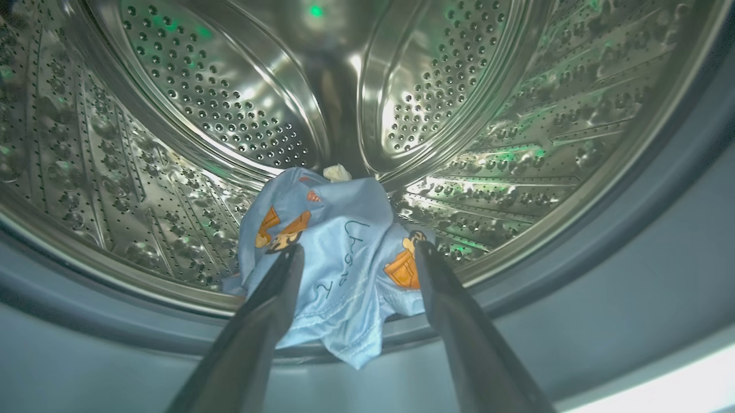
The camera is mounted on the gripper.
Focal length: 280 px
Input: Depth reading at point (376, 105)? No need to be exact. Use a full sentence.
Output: Point (376, 105) is at a depth of 36 centimeters.
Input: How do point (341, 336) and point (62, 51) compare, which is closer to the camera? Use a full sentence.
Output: When point (341, 336) and point (62, 51) are compared by distance to the camera, the closer is point (341, 336).
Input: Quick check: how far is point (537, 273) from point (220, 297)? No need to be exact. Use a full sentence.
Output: From point (537, 273) to point (220, 297) it is 20 centimeters.
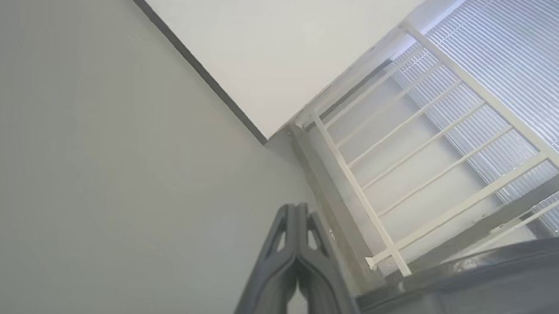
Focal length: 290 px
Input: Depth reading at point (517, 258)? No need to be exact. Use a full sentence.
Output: Point (517, 258) is at a depth of 15 centimeters.
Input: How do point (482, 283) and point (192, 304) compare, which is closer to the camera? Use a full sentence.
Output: When point (482, 283) and point (192, 304) are compared by distance to the camera, the closer is point (482, 283).
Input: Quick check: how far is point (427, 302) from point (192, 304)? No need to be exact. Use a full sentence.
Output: From point (427, 302) to point (192, 304) it is 61 centimeters.
